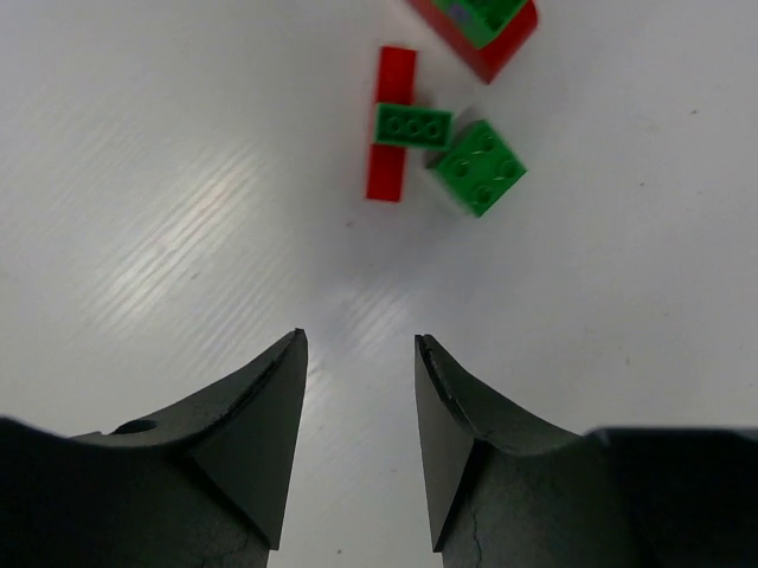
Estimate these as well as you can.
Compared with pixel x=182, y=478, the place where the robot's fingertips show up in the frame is higher.
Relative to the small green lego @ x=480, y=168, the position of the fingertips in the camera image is lower.
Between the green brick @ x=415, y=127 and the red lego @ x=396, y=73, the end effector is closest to the green brick.
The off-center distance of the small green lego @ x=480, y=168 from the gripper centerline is 0.050 m to the right.
